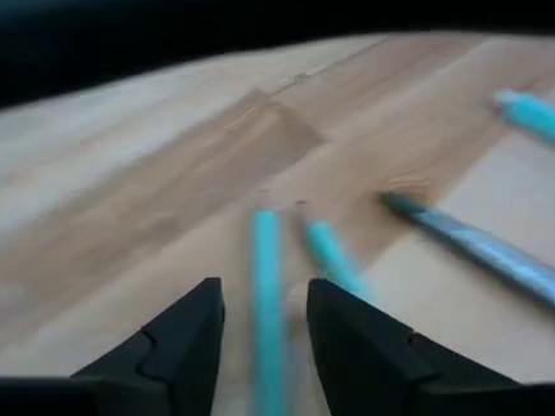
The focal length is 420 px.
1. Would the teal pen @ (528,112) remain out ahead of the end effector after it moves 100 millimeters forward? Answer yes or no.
No
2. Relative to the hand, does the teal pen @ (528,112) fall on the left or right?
right
